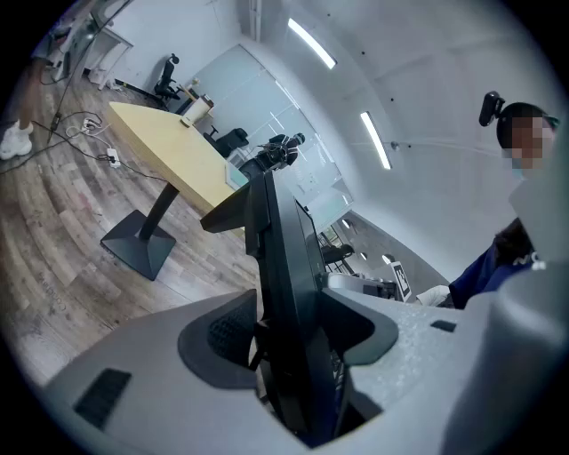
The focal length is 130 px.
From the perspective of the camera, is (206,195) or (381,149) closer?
(206,195)

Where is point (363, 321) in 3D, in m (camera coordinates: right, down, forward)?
(0.045, 0.056, 0.062)

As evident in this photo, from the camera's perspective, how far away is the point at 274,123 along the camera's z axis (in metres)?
2.63

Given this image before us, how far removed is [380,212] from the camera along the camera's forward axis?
10.425 feet

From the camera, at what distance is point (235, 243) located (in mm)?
1609

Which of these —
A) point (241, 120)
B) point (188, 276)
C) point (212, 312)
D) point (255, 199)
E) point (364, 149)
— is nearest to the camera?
point (212, 312)

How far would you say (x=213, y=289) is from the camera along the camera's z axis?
3.113 ft

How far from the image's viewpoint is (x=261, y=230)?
0.11 m

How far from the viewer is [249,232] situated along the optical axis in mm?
112

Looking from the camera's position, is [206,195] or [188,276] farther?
[188,276]

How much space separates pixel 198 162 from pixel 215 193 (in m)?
0.18

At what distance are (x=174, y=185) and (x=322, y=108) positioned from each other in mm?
3824

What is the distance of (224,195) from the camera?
18.91 inches

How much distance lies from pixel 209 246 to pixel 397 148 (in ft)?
10.12

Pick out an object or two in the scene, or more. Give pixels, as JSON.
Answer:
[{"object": "strip lights", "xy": [311, 43]}]

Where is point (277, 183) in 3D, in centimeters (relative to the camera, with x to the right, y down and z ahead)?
(-0.7, -3.9, 12.0)

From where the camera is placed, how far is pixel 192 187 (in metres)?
0.32

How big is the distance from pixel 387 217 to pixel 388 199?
54.3 cm
